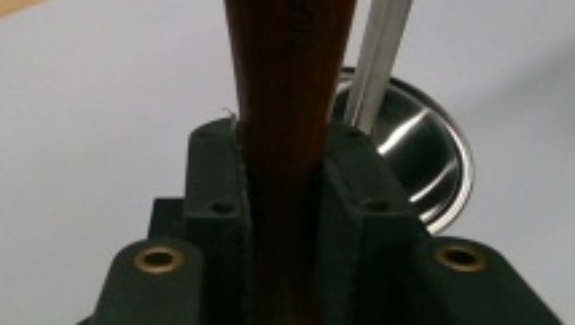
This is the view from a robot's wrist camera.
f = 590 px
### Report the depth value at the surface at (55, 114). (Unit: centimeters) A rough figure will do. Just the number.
37

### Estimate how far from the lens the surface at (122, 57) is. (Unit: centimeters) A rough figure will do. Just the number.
41

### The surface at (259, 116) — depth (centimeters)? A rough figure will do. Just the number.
9

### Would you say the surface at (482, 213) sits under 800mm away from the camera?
Yes

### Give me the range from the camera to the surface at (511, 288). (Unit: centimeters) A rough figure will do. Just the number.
7

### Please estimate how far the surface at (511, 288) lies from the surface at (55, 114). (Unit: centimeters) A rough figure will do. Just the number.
35

